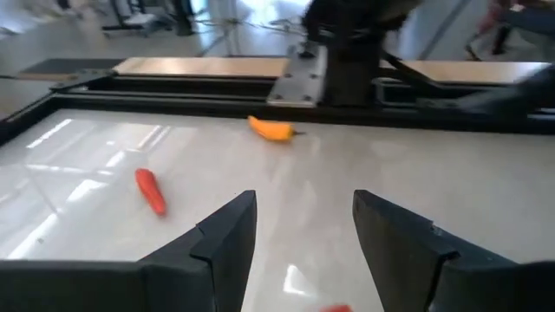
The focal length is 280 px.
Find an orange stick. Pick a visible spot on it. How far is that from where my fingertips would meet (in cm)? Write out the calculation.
Where the fingertips would meet: pixel (306, 207), depth ≈ 11.0 cm
Orange stick: pixel (273, 130), depth ≈ 26.6 cm
Ahead = object depth - fingertip depth = 26.6 - 11.0 = 15.6 cm
Right of the fingertips ≈ -1.6 cm
Down from the fingertips ≈ -4.6 cm
Distance = sqrt(ahead^2 + right^2 + down^2) = sqrt(15.6^2 + (-1.6)^2 + (-4.6)^2) = 16.3 cm
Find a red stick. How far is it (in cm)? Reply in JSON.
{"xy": [149, 191], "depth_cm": 22.1}
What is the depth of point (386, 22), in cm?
22.6
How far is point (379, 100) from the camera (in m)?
0.274
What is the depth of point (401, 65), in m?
0.275
